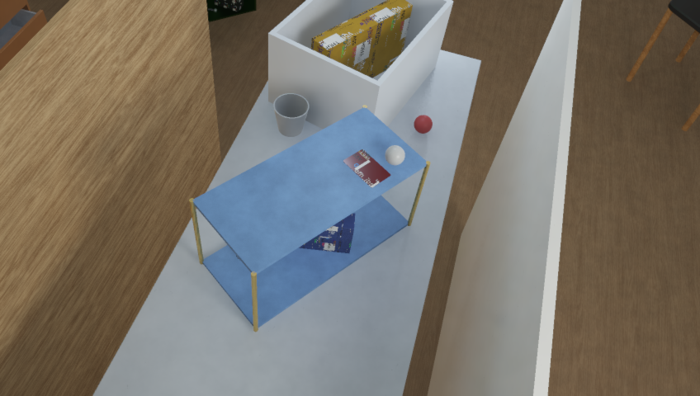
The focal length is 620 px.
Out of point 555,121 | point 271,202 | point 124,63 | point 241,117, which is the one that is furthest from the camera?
point 241,117

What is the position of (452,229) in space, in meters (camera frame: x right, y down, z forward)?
(0.413, 0.128, 2.512)

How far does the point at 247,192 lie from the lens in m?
1.175

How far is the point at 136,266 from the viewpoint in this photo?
6.605ft

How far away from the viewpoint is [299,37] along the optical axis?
1.588 meters

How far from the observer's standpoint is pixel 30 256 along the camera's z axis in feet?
4.602

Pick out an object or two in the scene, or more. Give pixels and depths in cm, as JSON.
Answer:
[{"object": "card", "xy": [366, 168], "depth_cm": 124.0}, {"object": "box", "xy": [368, 38], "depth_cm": 158.3}, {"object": "ball", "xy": [394, 155], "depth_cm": 122.4}]

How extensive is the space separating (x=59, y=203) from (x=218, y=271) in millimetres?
454

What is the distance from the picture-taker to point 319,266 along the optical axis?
1.338 metres

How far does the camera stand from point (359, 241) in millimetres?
1389

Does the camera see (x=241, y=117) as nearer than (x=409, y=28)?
No

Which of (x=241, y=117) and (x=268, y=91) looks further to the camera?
(x=241, y=117)

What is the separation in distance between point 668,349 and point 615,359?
0.719 ft

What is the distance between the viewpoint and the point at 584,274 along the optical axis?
244.6 centimetres

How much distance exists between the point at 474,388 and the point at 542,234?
408 millimetres

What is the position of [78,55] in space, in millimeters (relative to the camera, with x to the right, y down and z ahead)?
(-593, -311, 1366)

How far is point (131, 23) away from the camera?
1548 mm

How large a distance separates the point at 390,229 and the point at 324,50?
458mm
